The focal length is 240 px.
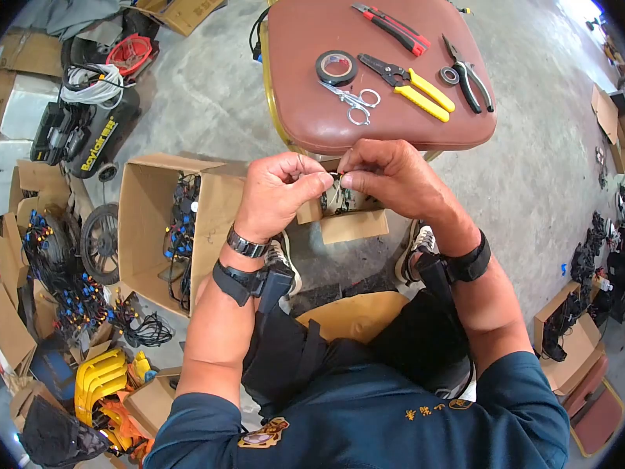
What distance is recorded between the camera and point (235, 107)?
765 mm

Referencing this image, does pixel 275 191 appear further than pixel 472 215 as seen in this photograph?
No

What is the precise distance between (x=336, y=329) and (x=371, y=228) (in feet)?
0.987

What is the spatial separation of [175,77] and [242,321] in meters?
1.071

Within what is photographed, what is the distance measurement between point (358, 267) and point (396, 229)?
0.600ft

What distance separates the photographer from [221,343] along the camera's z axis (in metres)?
0.287

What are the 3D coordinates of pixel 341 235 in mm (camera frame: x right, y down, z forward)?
(81, 2, 684)

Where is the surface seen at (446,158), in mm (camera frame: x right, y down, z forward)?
(461, -262, 702)

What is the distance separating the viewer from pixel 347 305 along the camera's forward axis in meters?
0.544

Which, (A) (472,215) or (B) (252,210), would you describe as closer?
(B) (252,210)

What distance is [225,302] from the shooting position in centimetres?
28.2

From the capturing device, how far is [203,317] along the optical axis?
28.5 cm

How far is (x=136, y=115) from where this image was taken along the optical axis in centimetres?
79.2

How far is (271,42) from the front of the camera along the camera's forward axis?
1.013 ft

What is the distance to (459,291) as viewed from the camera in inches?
10.62

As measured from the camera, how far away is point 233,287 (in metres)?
0.271

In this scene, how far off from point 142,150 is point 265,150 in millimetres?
617

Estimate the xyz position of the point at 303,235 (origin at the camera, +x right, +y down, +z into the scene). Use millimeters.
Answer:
(-32, 5, 815)

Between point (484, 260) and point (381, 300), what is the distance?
1.047 feet

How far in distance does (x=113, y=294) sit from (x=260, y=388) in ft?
3.260

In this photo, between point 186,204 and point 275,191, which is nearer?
point 275,191
